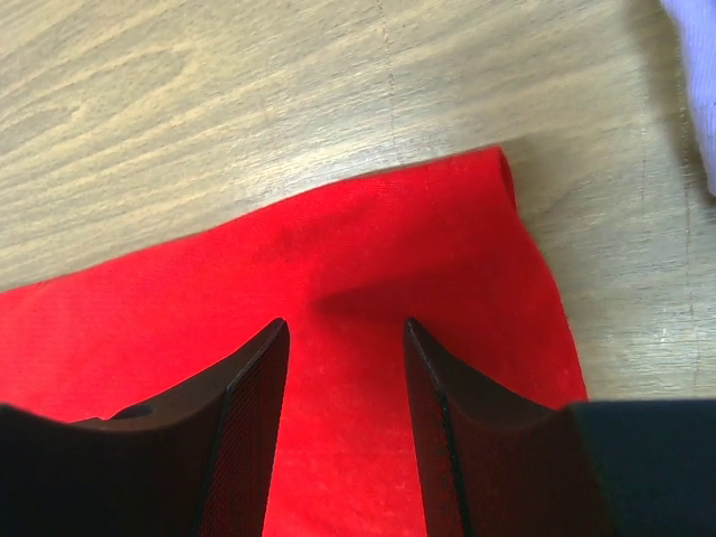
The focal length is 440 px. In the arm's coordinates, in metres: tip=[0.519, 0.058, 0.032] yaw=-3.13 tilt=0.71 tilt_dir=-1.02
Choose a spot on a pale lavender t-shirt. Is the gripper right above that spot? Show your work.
Pale lavender t-shirt: at (699, 58)
Where the gripper would land: (353, 320)
Gap right in the image ≈ 0.085 m
Gap up in the image ≈ 0.075 m
Image right, in the arm's axes = (cos(yaw), sin(yaw)) = (cos(-3.13), sin(-3.13)) = (-1.000, -0.012)
Image up, in the arm's axes = (-sin(yaw), cos(yaw)) = (0.012, -1.000)
Move = gap right · image right + gap up · image up = 0.085 · (-1.000, -0.012) + 0.075 · (0.012, -1.000) = (-0.084, -0.076) m
Target = tip + move = (0.519, 0.058) + (-0.084, -0.076) = (0.435, -0.018) m
Distance to move = √((-0.084)² + (-0.076)²) = 0.113 m
Lined up (within 0.02 m)? 0.113 ≥ 0.02, so no
